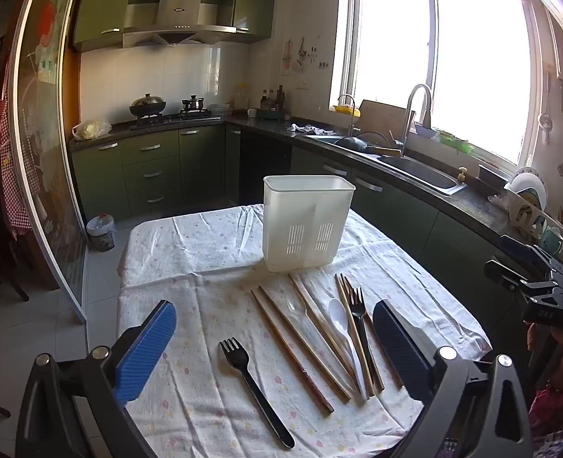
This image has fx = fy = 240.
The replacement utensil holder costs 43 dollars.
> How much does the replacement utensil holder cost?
43 dollars
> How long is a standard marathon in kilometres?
About 42.2 kilometres
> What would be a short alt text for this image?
Utensils laid out on a white-covered table in a kitchen.
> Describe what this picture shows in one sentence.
A kitchen with dark green cabinets is seen behind a table covered in white cloth, where chopsticks, forks and spoons lie in front of a white slotted container, with gripper parts at the lower edges.
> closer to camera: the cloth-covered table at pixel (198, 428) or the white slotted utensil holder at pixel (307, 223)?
the cloth-covered table
